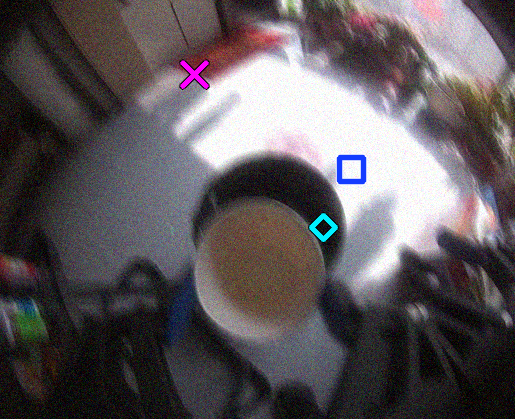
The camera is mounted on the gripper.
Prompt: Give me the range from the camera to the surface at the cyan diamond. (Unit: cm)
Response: Depth: 36.3 cm.

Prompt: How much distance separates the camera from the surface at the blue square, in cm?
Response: Its depth is about 66.0 cm.

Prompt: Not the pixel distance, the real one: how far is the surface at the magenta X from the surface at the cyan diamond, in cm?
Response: It's about 116.7 cm.

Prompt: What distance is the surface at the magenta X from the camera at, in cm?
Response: 94.1 cm, roughly.

